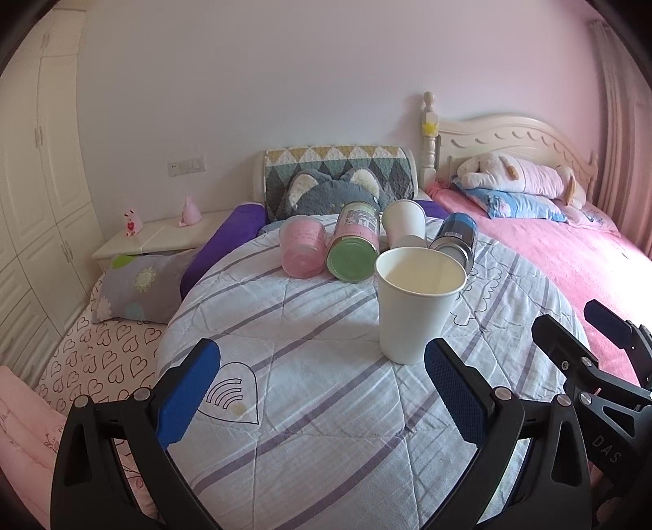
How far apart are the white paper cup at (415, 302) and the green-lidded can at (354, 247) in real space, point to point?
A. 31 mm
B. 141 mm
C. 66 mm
B
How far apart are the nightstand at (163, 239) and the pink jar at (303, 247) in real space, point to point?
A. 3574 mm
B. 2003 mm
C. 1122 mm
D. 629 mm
C
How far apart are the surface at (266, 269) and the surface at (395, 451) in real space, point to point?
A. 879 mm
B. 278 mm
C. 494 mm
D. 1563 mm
B
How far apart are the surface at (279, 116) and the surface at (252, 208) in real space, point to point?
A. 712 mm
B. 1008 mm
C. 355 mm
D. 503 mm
D
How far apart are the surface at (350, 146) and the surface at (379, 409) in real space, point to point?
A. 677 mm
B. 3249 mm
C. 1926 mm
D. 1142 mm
D
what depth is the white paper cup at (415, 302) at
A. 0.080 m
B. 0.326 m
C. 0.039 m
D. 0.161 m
D
